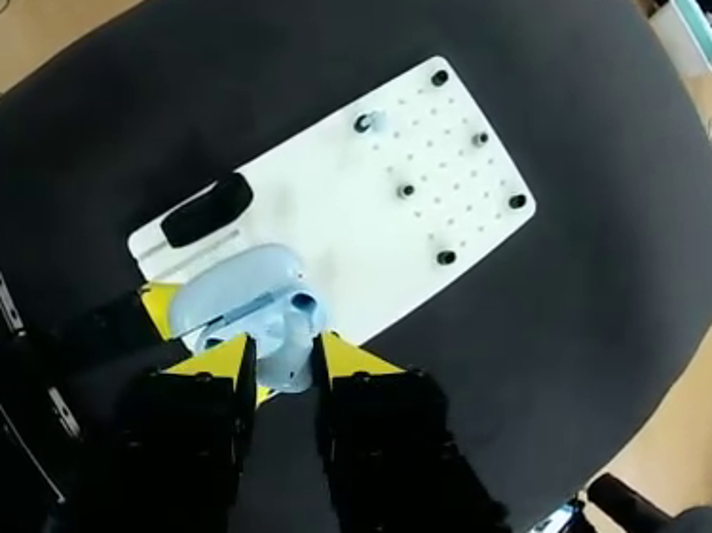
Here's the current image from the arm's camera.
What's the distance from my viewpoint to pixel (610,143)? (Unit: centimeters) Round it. 35
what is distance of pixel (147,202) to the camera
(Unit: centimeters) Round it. 27
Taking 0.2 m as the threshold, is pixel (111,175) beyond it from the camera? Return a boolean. true
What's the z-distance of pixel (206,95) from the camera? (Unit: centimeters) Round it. 28
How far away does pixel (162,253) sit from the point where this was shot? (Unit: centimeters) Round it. 27
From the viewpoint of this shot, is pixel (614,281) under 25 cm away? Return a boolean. false
